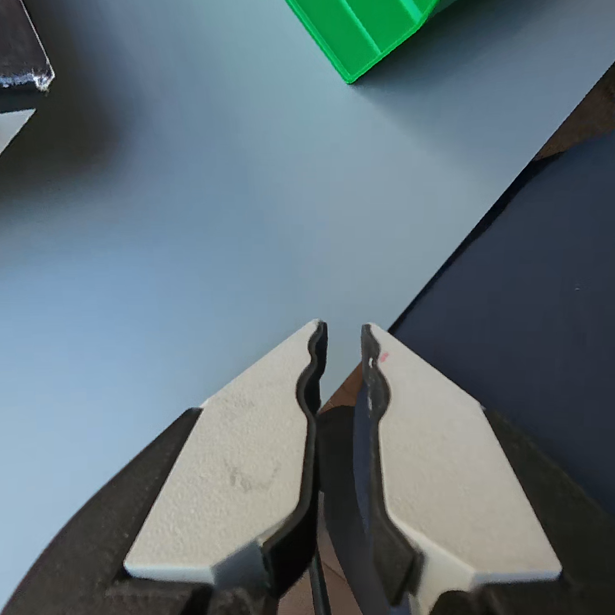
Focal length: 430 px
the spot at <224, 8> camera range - 236 millimeters.
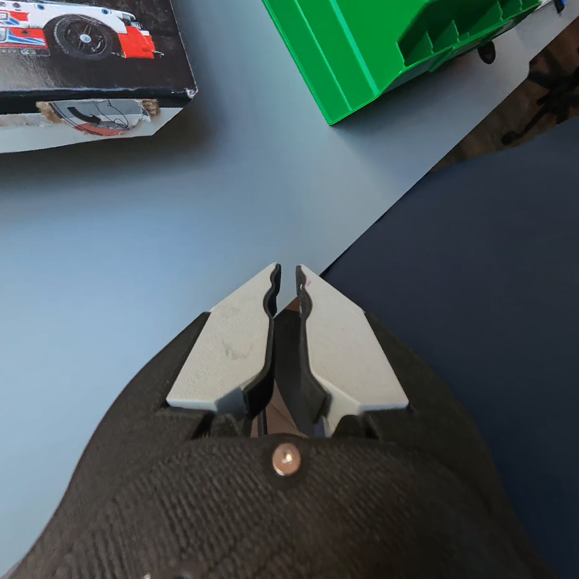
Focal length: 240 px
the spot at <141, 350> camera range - 182 millimeters.
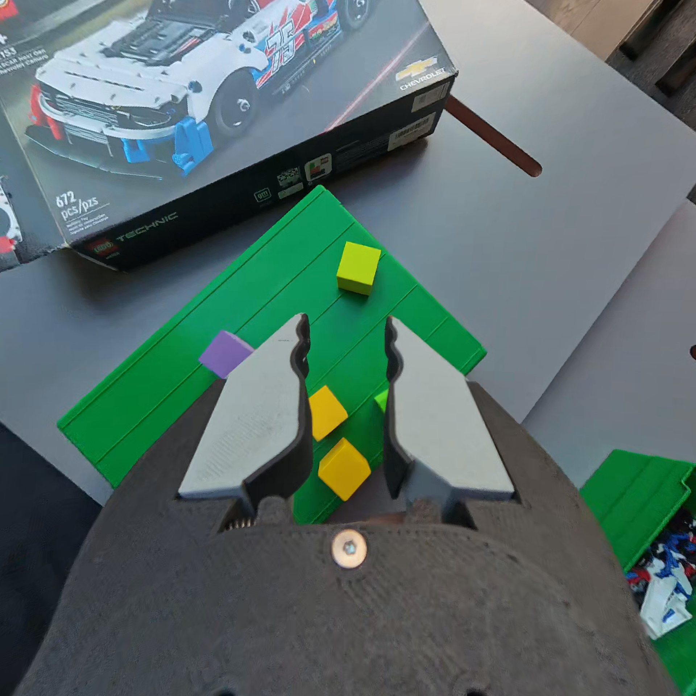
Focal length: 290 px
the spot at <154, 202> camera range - 255 millimeters.
